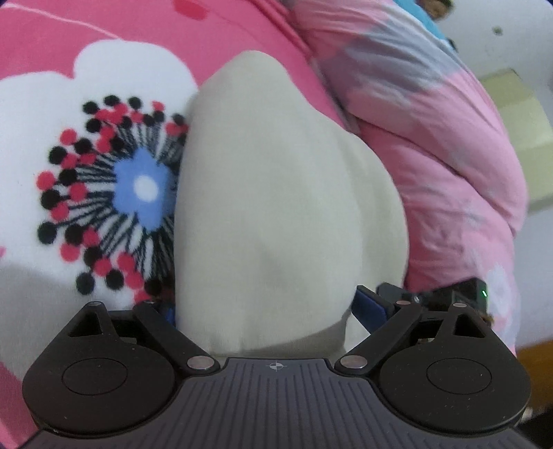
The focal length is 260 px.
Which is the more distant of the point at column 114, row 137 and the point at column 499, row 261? the point at column 499, row 261
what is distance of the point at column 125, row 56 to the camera 5.0 inches
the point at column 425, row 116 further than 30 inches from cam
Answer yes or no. no
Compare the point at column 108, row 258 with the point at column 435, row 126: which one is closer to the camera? the point at column 108, row 258
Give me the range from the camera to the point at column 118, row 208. 4.4 inches
